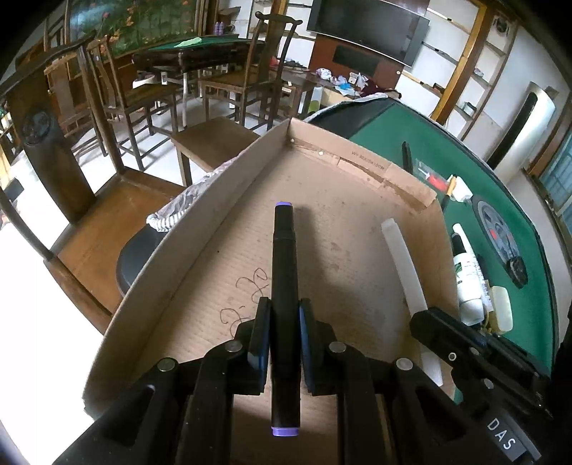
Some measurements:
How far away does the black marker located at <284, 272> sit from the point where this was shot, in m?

About 0.124 metres from the camera.

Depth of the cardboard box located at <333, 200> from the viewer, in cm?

Around 20.7 centimetres.

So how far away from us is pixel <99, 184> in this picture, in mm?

It's 1099 millimetres away.

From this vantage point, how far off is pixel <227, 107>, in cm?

Pixel <227, 107> sits about 175.8 centimetres away.

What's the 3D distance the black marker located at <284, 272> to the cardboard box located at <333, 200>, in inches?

Roughly 4.4 inches.

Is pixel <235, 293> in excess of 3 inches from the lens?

Yes.

